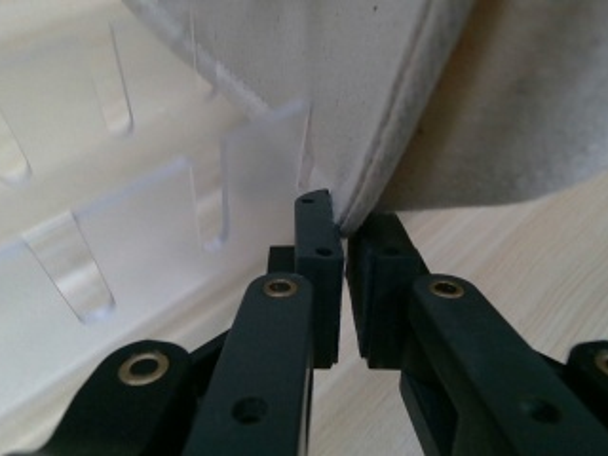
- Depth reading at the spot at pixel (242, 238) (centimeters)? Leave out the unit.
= 14.7
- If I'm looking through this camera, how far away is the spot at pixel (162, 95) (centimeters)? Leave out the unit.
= 20.2
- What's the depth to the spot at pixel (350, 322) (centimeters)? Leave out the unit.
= 15.1
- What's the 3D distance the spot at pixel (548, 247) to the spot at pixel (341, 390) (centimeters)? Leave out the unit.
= 11.3
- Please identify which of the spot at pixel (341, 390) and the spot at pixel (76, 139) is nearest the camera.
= spot at pixel (341, 390)
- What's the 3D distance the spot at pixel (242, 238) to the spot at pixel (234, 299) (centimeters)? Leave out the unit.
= 2.5
